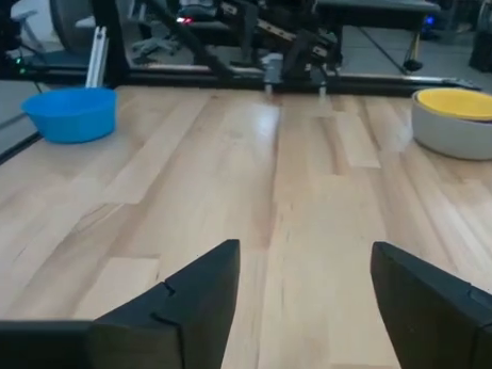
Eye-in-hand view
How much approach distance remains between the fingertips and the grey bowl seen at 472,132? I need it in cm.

34.1

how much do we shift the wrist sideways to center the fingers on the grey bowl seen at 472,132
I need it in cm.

right by 23.4

